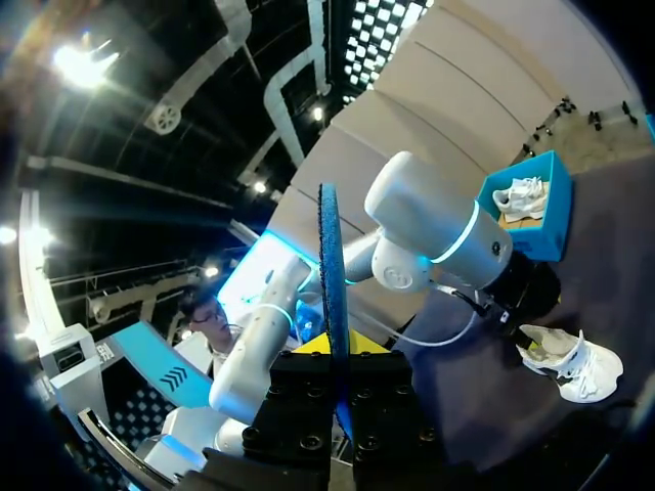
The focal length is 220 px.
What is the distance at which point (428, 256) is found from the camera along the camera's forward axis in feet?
0.806

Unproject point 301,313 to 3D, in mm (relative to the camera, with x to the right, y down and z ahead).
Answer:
(-440, 667, 2228)

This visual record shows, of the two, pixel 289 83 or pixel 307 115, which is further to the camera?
pixel 307 115

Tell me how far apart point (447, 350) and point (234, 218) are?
6.743m

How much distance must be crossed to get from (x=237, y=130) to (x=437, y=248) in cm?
591.1

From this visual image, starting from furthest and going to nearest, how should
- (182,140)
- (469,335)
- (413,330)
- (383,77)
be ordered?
(182,140), (383,77), (413,330), (469,335)

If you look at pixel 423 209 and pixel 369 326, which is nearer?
pixel 423 209

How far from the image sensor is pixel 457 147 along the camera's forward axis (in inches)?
75.28

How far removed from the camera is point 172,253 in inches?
188.98

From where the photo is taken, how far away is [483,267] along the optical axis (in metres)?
0.216

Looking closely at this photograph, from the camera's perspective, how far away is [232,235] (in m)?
6.125

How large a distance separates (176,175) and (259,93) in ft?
9.377

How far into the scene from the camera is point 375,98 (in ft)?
5.948

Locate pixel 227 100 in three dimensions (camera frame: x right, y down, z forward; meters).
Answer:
(-2.595, -3.418, 3.481)

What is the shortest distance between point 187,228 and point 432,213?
21.107 ft

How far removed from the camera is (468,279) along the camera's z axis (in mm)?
237

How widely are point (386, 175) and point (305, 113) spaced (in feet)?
21.742

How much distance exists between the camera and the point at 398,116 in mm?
1831

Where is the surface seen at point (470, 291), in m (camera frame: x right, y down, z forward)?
(0.462, 0.143, 0.674)

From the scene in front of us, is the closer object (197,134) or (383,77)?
(383,77)

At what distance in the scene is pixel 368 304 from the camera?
6.905 ft

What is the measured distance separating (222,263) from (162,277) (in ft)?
6.883

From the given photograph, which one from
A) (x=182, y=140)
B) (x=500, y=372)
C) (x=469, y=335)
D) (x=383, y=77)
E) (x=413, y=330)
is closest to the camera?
(x=500, y=372)
